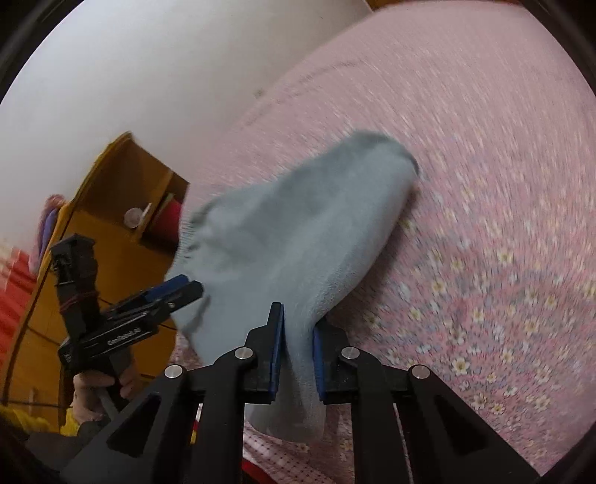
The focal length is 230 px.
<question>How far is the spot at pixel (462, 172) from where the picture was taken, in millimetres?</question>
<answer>Maybe 140 millimetres.</answer>
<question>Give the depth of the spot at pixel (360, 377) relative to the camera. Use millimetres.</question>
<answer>65 millimetres.</answer>
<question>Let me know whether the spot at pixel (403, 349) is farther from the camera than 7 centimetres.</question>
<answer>Yes.</answer>
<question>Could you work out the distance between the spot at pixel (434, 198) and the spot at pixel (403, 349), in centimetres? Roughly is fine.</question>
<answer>approx 11 centimetres</answer>
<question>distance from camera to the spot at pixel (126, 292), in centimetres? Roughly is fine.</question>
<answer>Roughly 76 centimetres from the viewpoint.</answer>
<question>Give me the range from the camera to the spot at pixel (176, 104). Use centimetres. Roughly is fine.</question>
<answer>It's roughly 117 centimetres from the lens.</answer>
